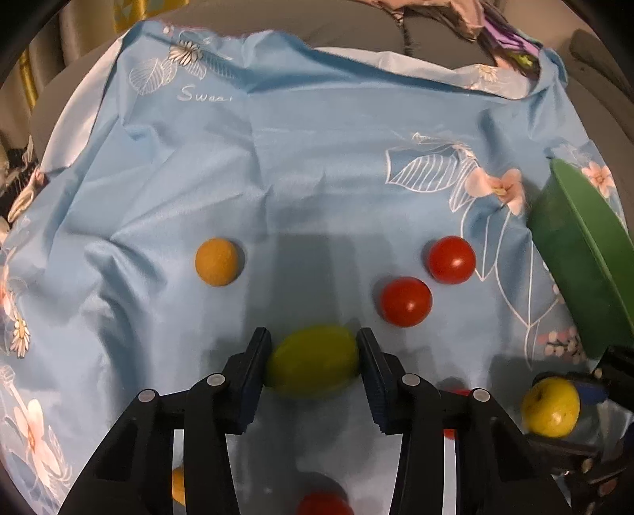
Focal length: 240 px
How far from the camera would you say the surface at (456, 306) is? Depth: 137 millimetres.
Given the surface at (386, 355) and the surface at (226, 320), return the one closer to the camera. Pretty sure it's the surface at (386, 355).
Given the surface at (142, 128) and the surface at (331, 77), return the one farther from the camera. The surface at (331, 77) is further away.
I'm wondering how far the surface at (288, 286) is from the surface at (331, 77). The distance is about 371 millimetres.
How far is it from the surface at (456, 306) over to the surface at (142, 128)? I get 363 millimetres.
Judging from the image, how far is the surface at (226, 320) from the surface at (386, 355)? 87 millimetres
